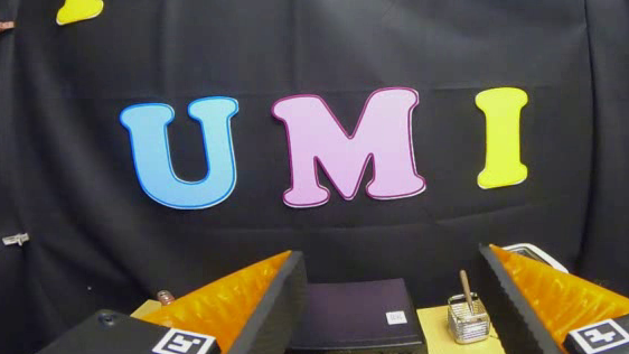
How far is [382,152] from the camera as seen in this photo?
34.31 inches

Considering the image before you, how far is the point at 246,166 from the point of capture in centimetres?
89.3

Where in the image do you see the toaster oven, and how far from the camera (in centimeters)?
[354,347], 54.6 centimeters

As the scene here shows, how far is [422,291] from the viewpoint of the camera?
3.174 ft

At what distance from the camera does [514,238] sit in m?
0.923

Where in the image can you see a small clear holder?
[469, 322]

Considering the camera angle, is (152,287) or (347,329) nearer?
(347,329)

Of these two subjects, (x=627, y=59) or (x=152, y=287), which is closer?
(x=627, y=59)

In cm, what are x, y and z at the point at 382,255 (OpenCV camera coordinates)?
(16.9, 24.8, 94.0)

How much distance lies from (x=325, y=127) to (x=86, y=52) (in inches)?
29.21

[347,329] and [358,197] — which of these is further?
[358,197]

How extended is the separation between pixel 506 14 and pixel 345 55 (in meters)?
0.471

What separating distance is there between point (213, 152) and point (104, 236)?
50.8cm

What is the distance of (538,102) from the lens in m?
0.826

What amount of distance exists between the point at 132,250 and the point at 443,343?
86.8 centimetres

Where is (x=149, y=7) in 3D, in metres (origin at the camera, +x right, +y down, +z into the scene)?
(-0.475, -0.473, 0.795)

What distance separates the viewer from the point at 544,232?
0.920 meters

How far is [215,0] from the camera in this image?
791 millimetres

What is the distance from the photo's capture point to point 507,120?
2.756 feet
